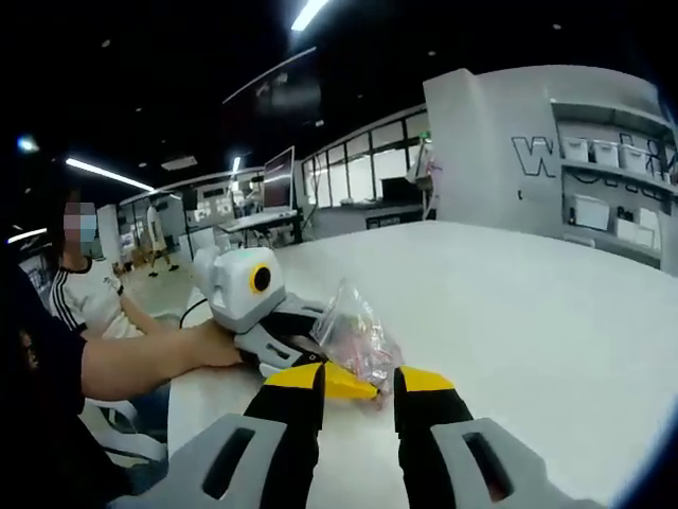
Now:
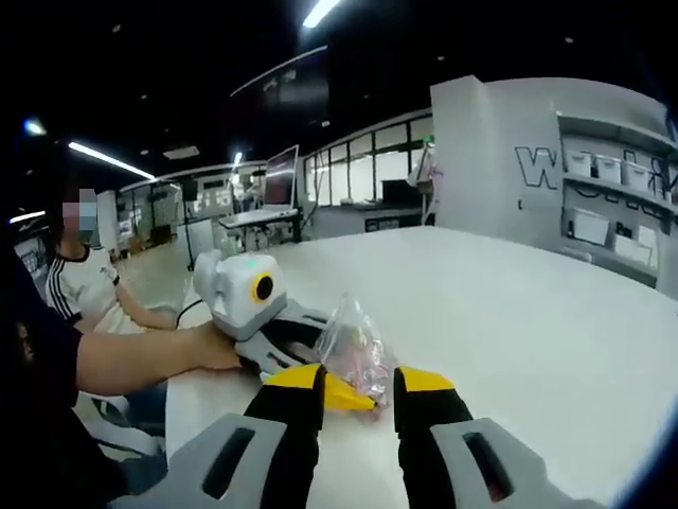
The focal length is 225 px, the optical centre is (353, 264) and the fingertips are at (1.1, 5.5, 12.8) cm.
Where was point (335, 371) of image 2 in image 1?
[334, 358]
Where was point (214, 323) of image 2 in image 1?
[214, 320]
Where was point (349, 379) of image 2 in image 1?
[348, 366]
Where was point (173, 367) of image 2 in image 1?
[175, 367]
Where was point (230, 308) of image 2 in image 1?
[228, 300]
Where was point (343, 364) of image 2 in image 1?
[343, 351]
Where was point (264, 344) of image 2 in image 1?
[263, 335]
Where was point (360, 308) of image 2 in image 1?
[358, 295]
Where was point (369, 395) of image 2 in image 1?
[370, 381]
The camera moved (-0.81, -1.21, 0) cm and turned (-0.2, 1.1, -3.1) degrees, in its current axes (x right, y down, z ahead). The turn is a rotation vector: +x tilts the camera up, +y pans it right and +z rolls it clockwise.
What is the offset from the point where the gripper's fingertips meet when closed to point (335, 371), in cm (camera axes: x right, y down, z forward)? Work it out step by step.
Same point in image 1: (334, 358)
Lens distortion: too large to triangulate
Depth ≈ 14.9 cm
Right of the camera ≈ -1.3 cm
Down from the camera ≈ 7.7 cm
Offset = (right, down, depth) - fingertips = (-1.3, 7.7, 14.9) - (1.1, 5.5, 12.8) = (-2.4, 2.2, 2.1) cm
Between the fingers? no
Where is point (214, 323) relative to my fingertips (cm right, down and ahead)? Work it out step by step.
Same point in image 1: (214, 320)
Lens distortion: too large to triangulate
Depth ≈ 20.5 cm
Right of the camera ≈ -15.1 cm
Down from the camera ≈ 6.5 cm
Offset = (right, down, depth) - fingertips = (-15.1, 6.5, 20.5) - (1.1, 5.5, 12.8) = (-16.2, 1.0, 7.7) cm
Between the fingers? no
